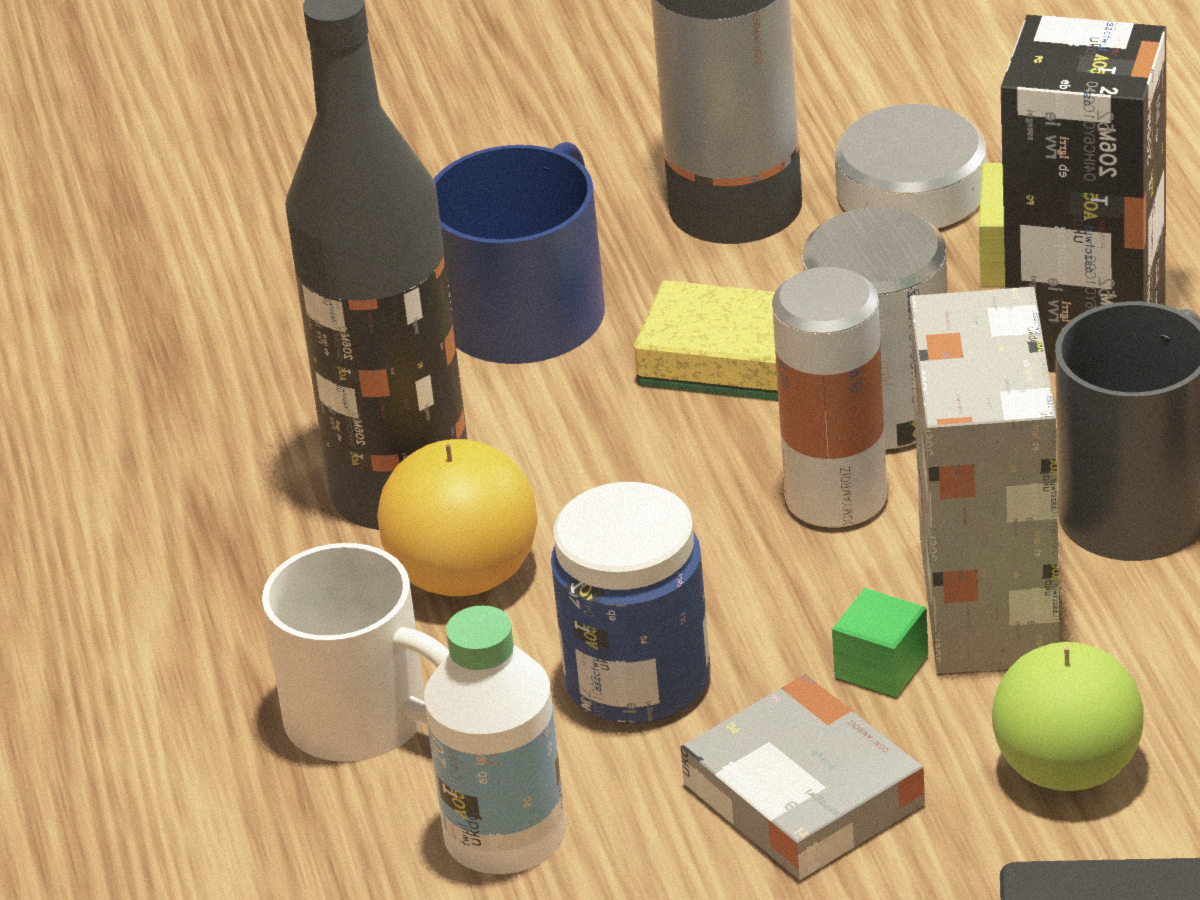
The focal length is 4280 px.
[request] please estimate depth for the box at [985, 477]
[reply] The camera is separated from the box at [985, 477] by 6.7 ft.
[request] what depth is the bottle at [368, 275] at
[reply] The bottle at [368, 275] has a depth from the camera of 7.0 ft.
[request] Distance of the mug at [1129, 430] from camera < 14 ft?
[reply] Yes
[request] Say the depth of the surface at [859, 238].
[reply] The surface at [859, 238] is at a depth of 7.2 ft.
